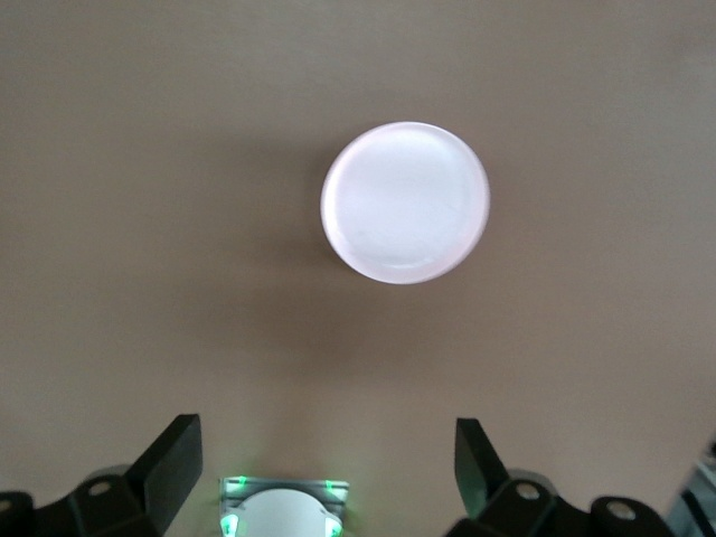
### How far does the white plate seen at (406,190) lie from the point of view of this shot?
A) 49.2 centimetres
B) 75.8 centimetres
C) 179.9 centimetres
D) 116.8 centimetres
A)

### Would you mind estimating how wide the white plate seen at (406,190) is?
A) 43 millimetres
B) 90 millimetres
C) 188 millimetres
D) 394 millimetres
C)

